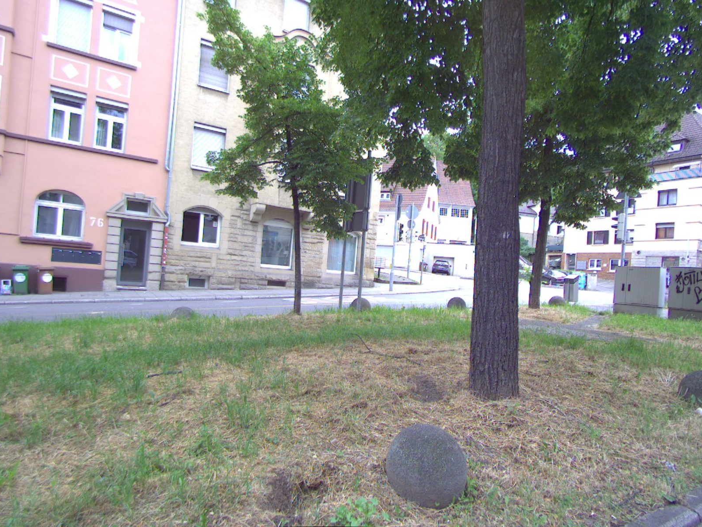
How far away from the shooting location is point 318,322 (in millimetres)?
7415

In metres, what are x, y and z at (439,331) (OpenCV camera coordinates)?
(1.31, 0.97, 6.52)

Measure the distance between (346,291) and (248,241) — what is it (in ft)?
15.3

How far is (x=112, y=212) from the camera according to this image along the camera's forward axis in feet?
50.3

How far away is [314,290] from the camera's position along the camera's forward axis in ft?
57.3

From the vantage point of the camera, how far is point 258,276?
60.7 ft

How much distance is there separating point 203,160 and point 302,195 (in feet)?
6.85

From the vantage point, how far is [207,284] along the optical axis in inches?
680

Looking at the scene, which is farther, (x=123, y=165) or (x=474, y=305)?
(x=123, y=165)

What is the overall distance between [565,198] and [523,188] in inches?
44.0

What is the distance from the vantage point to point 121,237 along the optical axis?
52.1 ft

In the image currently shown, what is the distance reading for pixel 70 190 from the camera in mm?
14833

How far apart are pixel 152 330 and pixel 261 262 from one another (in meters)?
13.2

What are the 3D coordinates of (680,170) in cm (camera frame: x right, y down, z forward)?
(3046, -830, 4186)

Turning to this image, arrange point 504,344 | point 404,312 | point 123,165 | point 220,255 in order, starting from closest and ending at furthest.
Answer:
1. point 504,344
2. point 404,312
3. point 123,165
4. point 220,255

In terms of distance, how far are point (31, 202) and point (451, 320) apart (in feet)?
48.2

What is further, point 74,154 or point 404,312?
point 74,154

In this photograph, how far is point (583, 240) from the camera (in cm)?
5215

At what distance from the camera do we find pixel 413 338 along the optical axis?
242 inches

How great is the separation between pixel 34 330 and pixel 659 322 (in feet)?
37.9

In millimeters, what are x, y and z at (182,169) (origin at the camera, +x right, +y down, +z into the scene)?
(-6665, -3569, 16733)

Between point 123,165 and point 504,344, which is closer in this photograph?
point 504,344

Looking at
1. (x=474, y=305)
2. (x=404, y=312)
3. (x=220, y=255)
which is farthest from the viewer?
(x=220, y=255)
